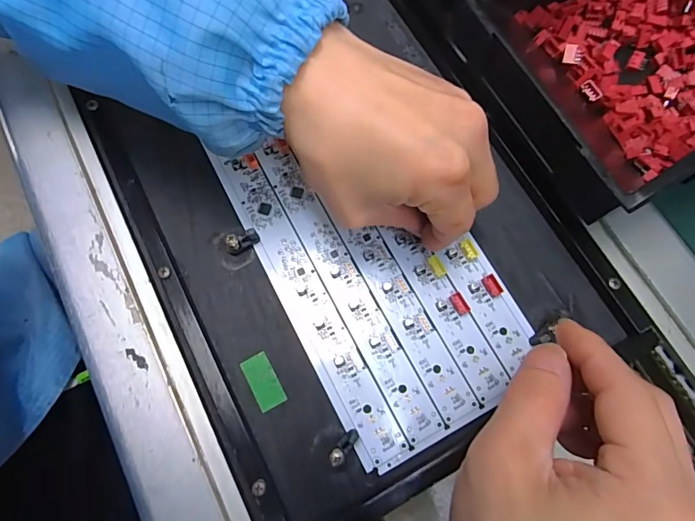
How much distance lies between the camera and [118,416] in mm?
222

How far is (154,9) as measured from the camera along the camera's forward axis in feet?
0.490

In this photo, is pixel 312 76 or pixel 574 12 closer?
pixel 312 76

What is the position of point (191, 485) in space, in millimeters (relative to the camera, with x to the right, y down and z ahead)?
(-78, 113, 213)

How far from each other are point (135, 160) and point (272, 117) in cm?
14.1

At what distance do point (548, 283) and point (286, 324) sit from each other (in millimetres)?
156

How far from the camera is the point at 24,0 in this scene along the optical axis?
0.534 feet

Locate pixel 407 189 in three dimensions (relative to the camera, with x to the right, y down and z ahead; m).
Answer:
(0.025, -0.029, 0.175)

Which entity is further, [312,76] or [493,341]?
[493,341]

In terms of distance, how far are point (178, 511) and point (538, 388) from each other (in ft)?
0.592

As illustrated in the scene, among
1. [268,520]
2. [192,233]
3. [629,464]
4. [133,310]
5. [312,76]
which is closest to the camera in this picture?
[629,464]

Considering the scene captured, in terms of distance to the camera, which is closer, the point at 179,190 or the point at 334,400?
the point at 334,400

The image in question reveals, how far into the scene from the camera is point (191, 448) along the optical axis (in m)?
0.217

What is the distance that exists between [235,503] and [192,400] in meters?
0.057

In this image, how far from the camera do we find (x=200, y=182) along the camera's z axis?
27.1cm

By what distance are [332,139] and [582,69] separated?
19.4 cm

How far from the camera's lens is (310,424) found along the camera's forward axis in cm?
23.1

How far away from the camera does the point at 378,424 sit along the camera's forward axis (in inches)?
9.06

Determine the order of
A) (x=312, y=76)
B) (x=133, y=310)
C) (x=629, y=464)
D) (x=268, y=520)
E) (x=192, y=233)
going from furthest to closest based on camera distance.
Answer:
1. (x=192, y=233)
2. (x=133, y=310)
3. (x=268, y=520)
4. (x=312, y=76)
5. (x=629, y=464)

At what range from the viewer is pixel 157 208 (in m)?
0.264

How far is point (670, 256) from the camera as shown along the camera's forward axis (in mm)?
248

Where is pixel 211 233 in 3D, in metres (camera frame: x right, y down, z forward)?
(-0.083, -0.017, 0.260)

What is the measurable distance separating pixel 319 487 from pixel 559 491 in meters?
0.126
